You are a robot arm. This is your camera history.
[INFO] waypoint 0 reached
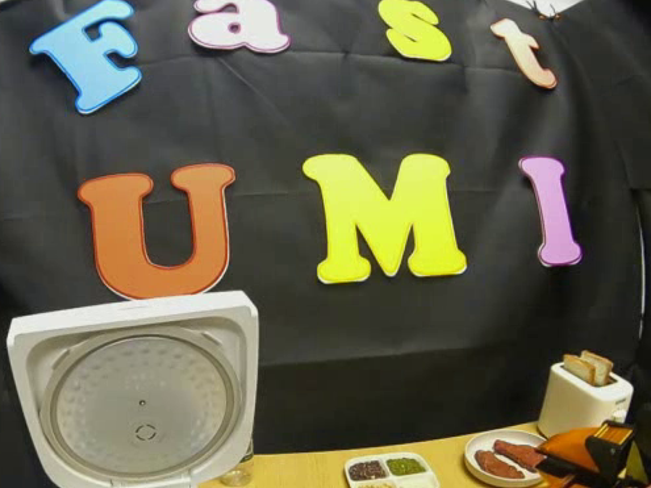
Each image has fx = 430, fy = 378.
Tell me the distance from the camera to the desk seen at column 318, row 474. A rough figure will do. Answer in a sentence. It's 63 cm away.
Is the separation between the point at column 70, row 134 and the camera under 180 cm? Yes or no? Yes
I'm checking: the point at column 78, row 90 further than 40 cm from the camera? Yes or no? Yes
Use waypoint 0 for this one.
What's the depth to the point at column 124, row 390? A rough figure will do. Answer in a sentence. I'd estimate 32 cm.
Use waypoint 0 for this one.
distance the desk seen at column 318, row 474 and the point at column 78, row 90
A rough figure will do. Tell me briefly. 102 cm
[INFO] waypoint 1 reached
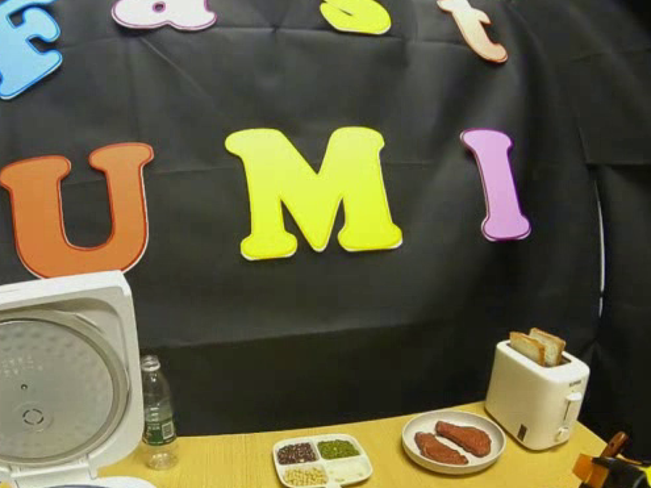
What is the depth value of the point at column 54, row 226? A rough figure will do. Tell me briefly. 68 cm, roughly.
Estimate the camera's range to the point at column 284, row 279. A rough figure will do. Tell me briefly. Somewhere near 82 cm.
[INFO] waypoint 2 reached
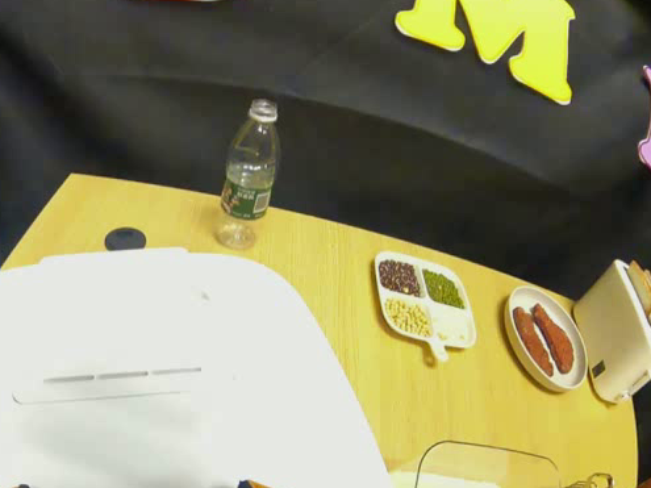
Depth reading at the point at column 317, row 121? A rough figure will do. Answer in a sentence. The camera is 62 cm from the point at column 317, row 121.
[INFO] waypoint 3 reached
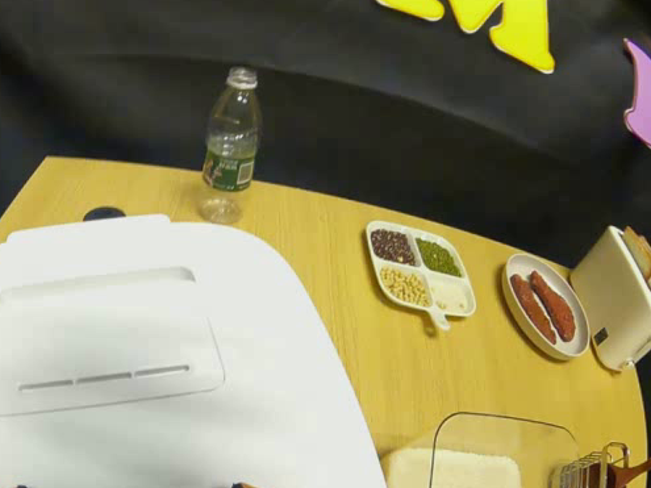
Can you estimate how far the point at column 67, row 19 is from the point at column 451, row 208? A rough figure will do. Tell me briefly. About 70 cm, straight-line.
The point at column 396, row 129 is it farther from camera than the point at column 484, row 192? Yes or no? No
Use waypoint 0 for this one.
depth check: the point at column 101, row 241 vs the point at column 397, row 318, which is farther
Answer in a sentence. The point at column 397, row 318 is further away.
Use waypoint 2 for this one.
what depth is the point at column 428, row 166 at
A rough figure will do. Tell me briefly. 68 cm from the camera.
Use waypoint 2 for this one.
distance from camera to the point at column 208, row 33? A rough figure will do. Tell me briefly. Maybe 51 cm.
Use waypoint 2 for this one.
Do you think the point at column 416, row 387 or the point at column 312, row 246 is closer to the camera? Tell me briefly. The point at column 416, row 387.
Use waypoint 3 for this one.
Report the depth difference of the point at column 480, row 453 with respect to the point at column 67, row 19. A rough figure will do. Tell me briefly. Just about -10 cm.
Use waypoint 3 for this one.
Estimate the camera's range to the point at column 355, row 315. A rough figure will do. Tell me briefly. Somewhere near 46 cm.
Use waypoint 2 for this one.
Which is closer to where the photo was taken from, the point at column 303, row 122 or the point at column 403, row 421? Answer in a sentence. The point at column 403, row 421 is nearer the lens.
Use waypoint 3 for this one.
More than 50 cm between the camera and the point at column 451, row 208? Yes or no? Yes
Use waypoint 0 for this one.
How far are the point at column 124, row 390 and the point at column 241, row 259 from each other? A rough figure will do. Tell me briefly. approx 51 cm
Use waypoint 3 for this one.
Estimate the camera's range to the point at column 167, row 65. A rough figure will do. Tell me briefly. 51 cm from the camera.
